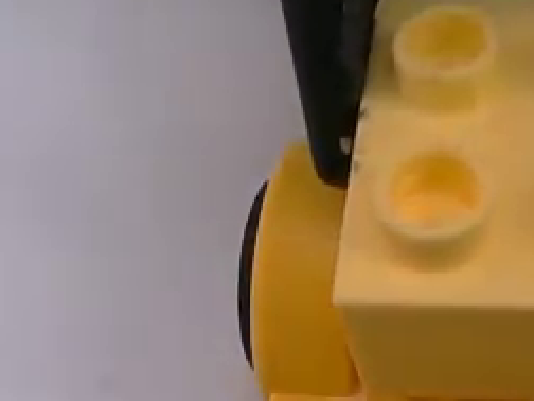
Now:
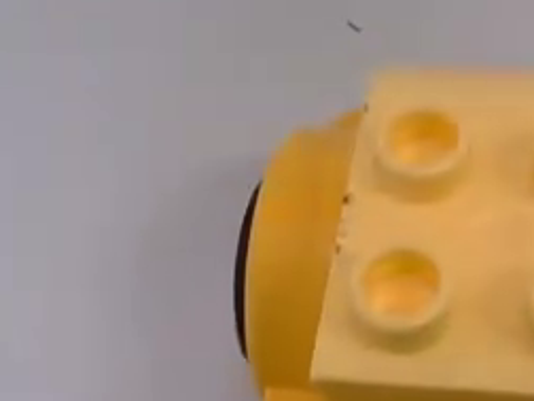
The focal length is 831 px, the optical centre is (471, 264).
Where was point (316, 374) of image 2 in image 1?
moved
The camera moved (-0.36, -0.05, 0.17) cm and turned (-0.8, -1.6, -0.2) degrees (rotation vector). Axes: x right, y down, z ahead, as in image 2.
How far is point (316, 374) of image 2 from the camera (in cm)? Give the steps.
Match in image 1: it moved, so can't triangulate
Depth ≈ 7.6 cm
